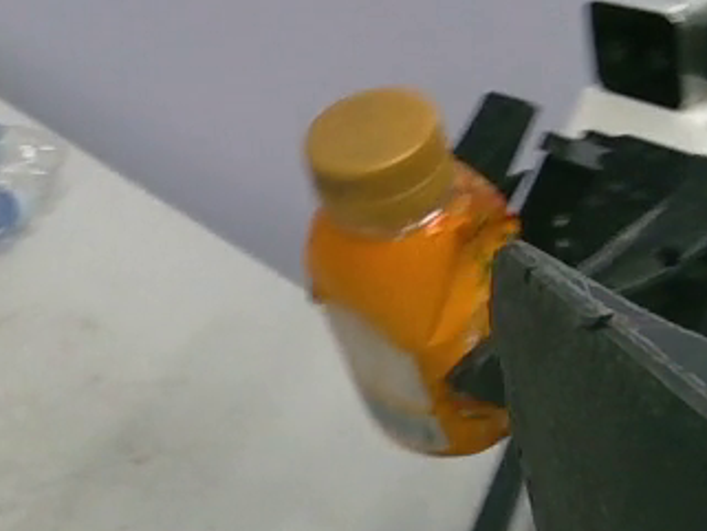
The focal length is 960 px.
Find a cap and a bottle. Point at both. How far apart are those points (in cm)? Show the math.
Cap: at (382, 164), depth ~ 25.6 cm
Bottle: at (415, 223), depth ~ 26.8 cm
Offset across the image ~ 2.0 cm
Depth offset = 26.8 - 25.6 = 1.2 cm
Distance = sqrt(offset across the image**2 + depth offset**2) = sqrt(2.0**2 + 1.2**2) = 2.3 cm
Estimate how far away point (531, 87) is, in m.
0.768
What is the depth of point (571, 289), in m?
0.116
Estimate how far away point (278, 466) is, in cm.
68.4
